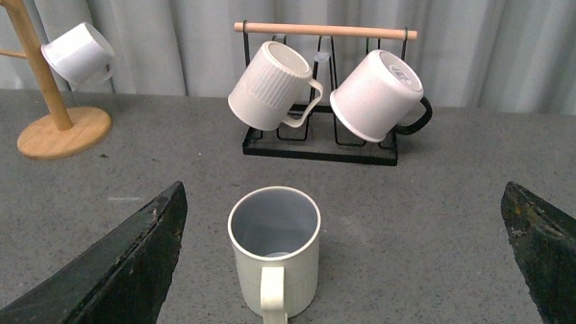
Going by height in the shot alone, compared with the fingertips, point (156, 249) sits lower.
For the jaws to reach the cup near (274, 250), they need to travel 0.04 metres left, 0.27 metres down and 0.20 metres forward.
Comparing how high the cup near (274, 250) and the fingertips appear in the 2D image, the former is lower.
